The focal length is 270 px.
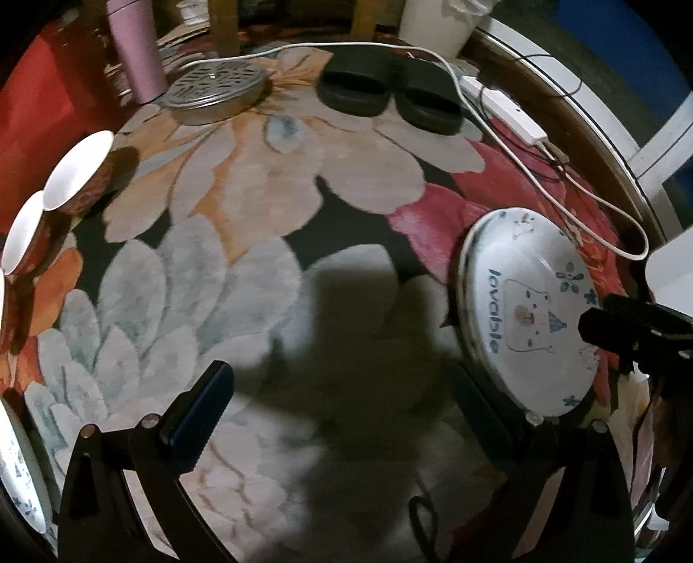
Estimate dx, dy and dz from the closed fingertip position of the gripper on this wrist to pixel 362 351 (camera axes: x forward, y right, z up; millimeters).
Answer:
(56, 13, -9)

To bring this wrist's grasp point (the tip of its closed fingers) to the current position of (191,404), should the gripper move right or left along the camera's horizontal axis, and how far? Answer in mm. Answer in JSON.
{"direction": "left", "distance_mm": 53}

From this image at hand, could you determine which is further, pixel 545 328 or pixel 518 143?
pixel 518 143

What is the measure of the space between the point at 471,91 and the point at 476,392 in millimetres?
500

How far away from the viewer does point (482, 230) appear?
0.19 metres

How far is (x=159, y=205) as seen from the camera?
19.9 centimetres

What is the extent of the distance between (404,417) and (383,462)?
0.123 feet

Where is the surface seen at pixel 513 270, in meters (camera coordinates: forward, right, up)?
(0.208, 0.154, 0.017)

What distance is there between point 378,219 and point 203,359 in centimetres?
18.0

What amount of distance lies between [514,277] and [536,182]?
0.669 ft

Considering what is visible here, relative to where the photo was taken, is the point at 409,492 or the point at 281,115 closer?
the point at 409,492

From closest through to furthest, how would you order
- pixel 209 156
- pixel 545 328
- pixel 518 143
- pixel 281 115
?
pixel 545 328, pixel 209 156, pixel 281 115, pixel 518 143

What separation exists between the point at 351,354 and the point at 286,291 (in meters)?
0.07

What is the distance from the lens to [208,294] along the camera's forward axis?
18.2cm

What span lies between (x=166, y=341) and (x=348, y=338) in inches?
5.44

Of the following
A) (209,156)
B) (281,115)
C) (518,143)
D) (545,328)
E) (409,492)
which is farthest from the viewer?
(518,143)

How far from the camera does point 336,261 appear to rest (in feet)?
0.67

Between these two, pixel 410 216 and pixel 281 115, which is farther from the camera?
pixel 281 115

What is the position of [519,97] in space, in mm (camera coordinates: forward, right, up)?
(402, 411, 452)

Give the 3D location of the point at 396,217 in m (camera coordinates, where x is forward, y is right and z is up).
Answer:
(0.228, 0.045, 0.064)

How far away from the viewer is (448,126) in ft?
0.90

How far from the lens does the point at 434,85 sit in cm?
26.3

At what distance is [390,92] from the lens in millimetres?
271

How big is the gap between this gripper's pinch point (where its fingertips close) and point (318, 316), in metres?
0.06

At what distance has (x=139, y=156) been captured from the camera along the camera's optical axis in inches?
8.51

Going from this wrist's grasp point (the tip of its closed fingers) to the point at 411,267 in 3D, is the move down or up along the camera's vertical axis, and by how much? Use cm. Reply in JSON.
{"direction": "up", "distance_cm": 5.2}

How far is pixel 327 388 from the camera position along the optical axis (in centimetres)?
17.4
